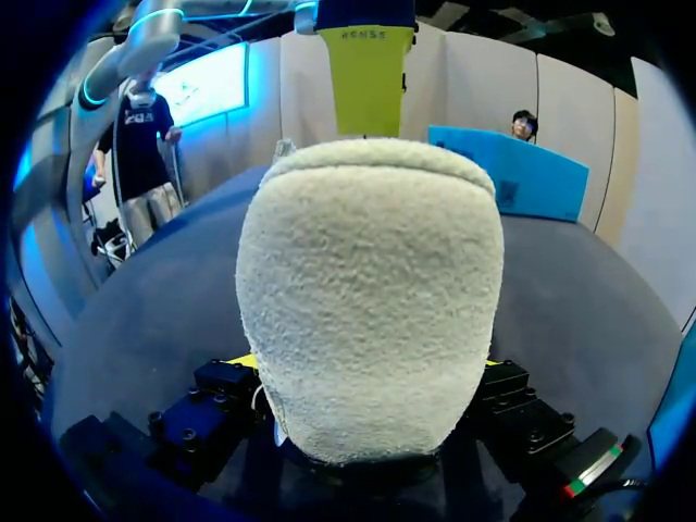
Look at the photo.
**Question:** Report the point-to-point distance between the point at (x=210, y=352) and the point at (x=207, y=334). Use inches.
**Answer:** 0.8 inches.

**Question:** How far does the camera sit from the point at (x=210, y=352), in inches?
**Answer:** 5.1 inches.

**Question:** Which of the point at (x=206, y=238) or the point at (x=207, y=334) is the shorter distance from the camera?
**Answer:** The point at (x=207, y=334).

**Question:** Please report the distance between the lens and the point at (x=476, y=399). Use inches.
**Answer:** 2.5 inches.

